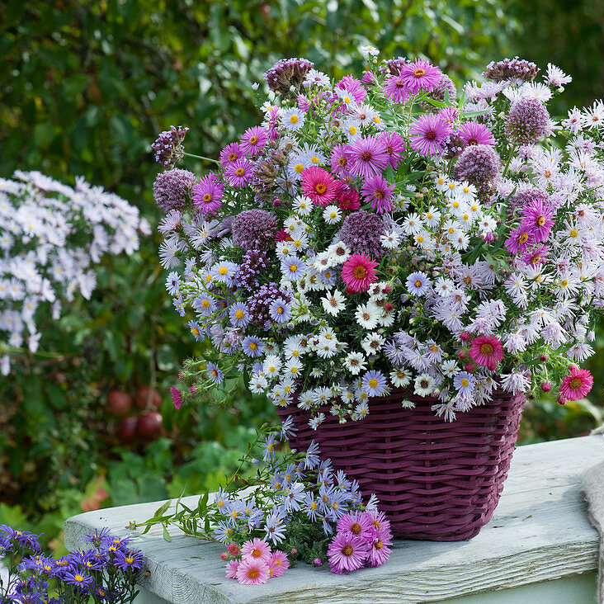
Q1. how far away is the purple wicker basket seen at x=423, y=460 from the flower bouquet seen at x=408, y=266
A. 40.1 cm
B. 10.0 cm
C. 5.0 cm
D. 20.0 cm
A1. D. 20.0 cm

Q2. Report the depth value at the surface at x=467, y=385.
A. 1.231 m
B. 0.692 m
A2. A. 1.231 m

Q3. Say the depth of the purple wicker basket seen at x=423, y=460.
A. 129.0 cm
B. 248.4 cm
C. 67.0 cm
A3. A. 129.0 cm

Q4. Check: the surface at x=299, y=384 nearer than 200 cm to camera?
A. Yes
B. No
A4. A. Yes

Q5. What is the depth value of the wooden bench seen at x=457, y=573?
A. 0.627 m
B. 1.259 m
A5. B. 1.259 m

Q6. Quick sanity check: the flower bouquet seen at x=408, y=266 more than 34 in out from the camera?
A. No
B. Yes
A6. B. Yes

